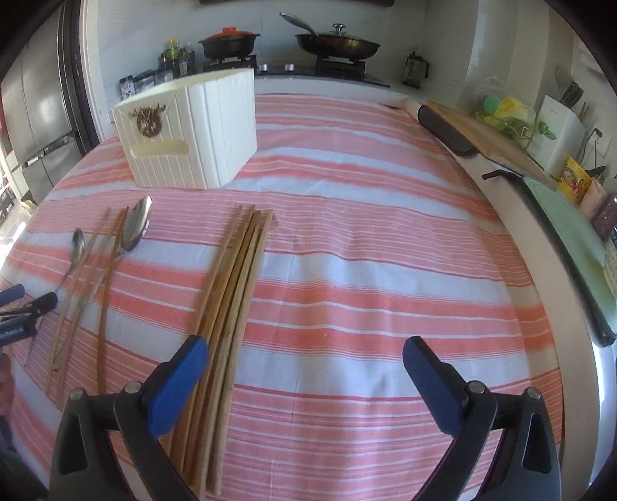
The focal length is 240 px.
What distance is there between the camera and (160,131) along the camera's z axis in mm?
184

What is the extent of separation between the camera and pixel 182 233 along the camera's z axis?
20.4cm

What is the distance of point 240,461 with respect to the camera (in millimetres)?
99

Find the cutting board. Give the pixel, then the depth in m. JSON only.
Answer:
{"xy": [486, 135], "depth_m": 0.307}

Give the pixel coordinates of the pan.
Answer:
(337, 44)

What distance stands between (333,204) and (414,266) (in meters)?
0.10

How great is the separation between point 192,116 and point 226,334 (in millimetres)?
195

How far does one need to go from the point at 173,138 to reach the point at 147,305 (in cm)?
16.7

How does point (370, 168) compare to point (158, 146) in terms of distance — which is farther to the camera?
point (370, 168)

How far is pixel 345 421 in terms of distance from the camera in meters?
0.12

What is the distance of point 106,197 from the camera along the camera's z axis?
24.2 centimetres

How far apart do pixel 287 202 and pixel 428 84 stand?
1.03 metres

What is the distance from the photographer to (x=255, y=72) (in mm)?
575

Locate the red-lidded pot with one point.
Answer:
[229,42]

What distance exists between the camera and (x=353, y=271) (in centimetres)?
18.6

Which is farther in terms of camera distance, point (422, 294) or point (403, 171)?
point (403, 171)

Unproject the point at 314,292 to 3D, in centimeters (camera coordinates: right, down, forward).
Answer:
(0.7, 1.9, 17.3)

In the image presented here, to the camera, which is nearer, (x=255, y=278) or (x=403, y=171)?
(x=255, y=278)

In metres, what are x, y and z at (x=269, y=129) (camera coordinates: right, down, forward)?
(-0.060, -0.237, 0.358)

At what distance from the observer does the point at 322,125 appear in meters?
0.38
